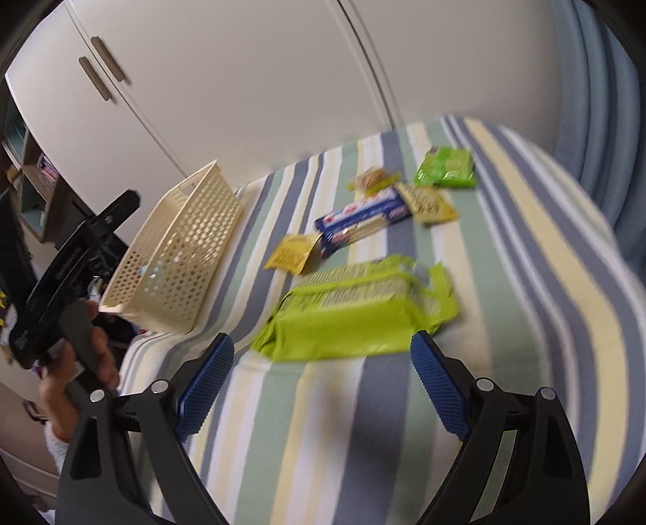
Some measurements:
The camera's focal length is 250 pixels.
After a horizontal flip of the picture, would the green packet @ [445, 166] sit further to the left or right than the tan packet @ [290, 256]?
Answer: Left
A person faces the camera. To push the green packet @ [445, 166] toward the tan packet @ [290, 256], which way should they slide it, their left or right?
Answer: Right
